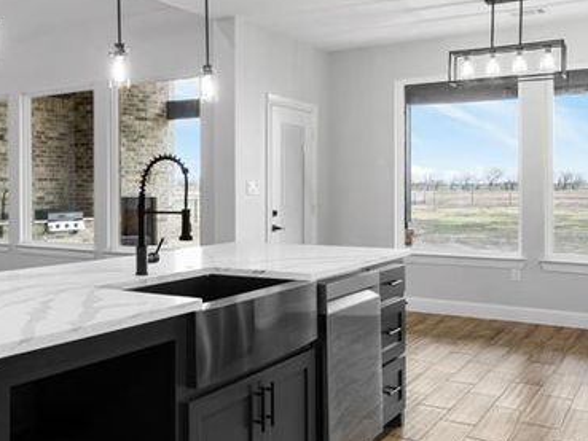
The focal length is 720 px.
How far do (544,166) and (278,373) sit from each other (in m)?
4.78

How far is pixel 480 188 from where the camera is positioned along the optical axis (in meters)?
7.11

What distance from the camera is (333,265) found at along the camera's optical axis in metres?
3.30

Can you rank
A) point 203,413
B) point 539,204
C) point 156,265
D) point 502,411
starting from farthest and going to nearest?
point 539,204, point 502,411, point 156,265, point 203,413

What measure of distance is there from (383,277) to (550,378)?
183 cm

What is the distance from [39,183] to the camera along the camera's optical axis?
7443mm

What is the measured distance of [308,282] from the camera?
9.73 ft

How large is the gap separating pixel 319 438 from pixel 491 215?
4445 millimetres

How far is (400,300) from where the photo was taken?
397cm

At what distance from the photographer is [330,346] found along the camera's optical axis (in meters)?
3.09

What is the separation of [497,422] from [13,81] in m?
5.81

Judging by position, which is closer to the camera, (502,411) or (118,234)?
(502,411)

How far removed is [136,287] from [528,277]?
4.90 metres

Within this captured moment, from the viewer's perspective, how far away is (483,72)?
5.17m

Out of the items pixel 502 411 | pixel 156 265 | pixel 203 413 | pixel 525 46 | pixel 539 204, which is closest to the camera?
pixel 203 413

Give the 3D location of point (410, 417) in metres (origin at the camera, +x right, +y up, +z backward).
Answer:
(0.60, -1.06, -4.10)

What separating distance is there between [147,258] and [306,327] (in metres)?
0.73

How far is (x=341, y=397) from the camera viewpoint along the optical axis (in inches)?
125

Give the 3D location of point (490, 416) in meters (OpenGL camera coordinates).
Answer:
(1.03, -1.05, -4.18)

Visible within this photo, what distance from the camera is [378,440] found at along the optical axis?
3773mm

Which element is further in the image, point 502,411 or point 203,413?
point 502,411

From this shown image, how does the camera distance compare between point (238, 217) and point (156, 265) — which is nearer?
point (156, 265)

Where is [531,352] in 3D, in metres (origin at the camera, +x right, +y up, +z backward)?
(1.70, -0.96, -5.71)
